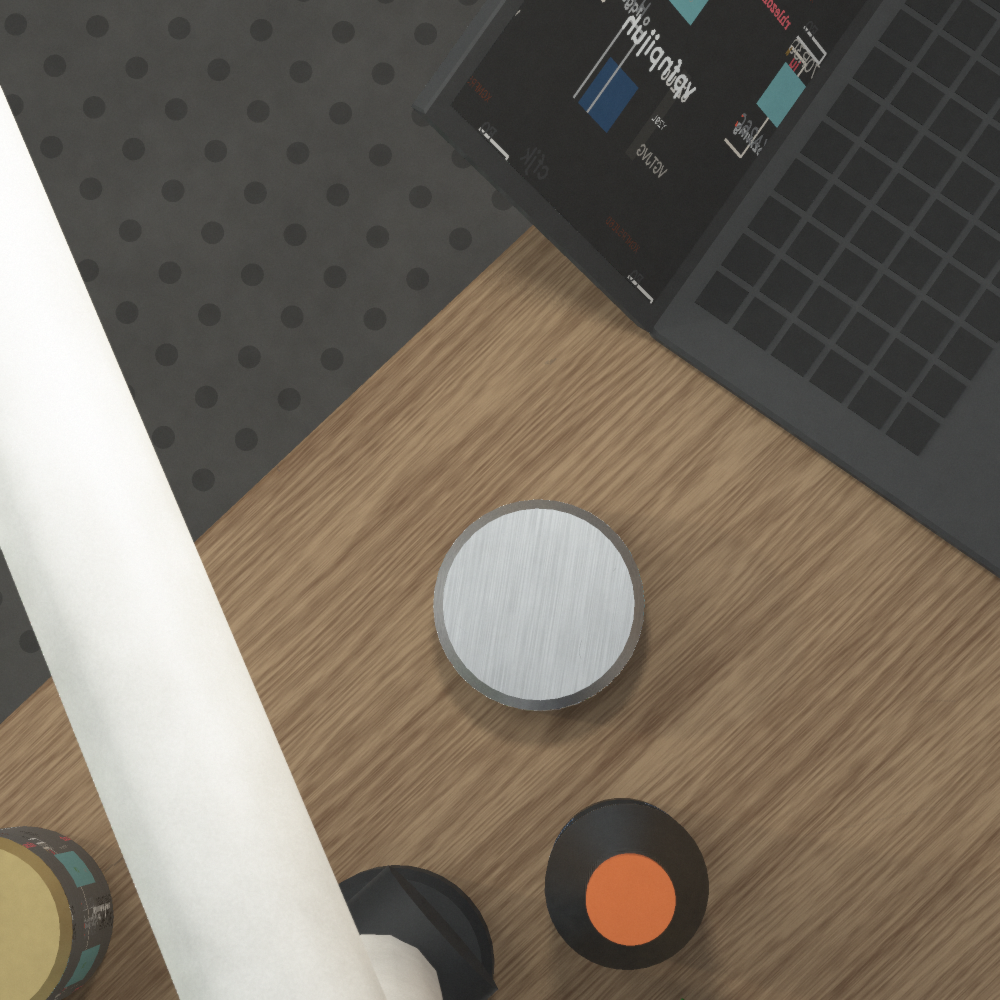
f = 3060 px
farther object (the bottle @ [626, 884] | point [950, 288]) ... Point [950, 288]
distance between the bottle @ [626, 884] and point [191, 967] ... 1 foot
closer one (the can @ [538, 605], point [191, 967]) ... Point [191, 967]
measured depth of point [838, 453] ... 4 feet
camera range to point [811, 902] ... 4 feet
